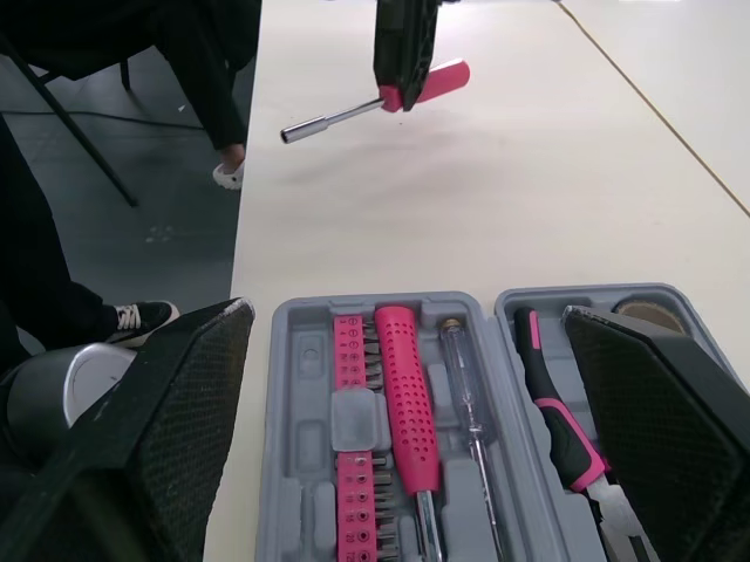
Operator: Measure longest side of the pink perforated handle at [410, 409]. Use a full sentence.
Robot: Measured end to end, the pink perforated handle at [410, 409] is approximately 9.8 cm.
